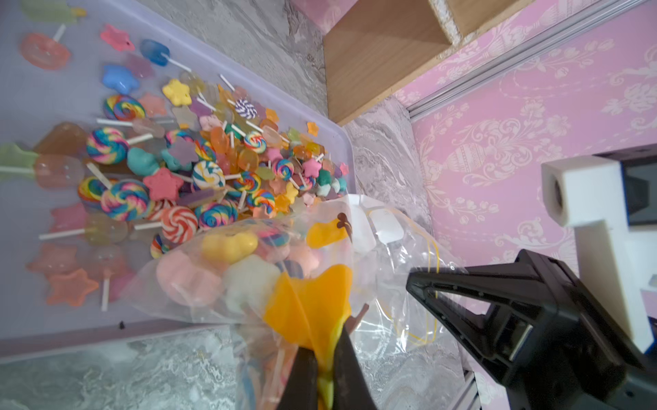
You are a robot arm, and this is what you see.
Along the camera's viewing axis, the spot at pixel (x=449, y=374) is 49.1 cm out.
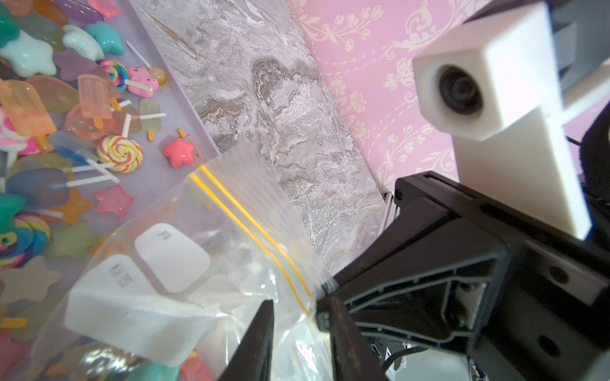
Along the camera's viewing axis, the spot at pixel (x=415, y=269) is 9.1 cm out.
